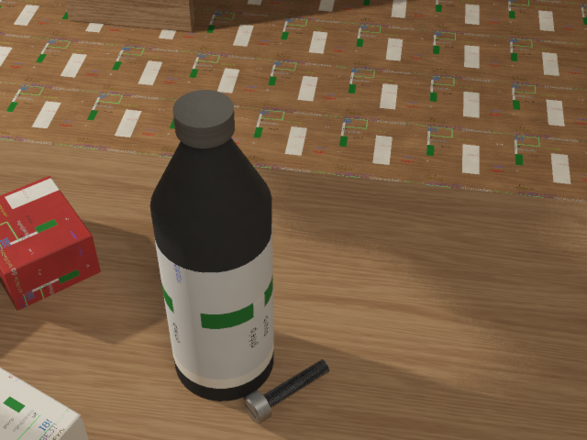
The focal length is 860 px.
[request] How much more distant than the bottle near (215, 254) is the surface at (47, 247)?
[reply] 0.138 meters
[request] What distance separates the bolt near (281, 392) from the camera?
[reply] 0.544 meters
[request] Find the distance between the box near (42, 244) and the camera.
[reply] 0.593 meters
[request] Identify the one closer to the camera: the surface at (95, 49) or the surface at (383, 431).
[reply] The surface at (383, 431)
[request] Give me the direct distance from the bottle near (215, 254) to the surface at (517, 324).
[reply] 0.252 meters
[request] How far away from the viewer does the surface at (517, 324) sit?
[reply] 0.599 meters
[request] Does the surface at (267, 349) sit beyond the 0.2 meters mark from the camera? (yes/no)
[reply] Yes
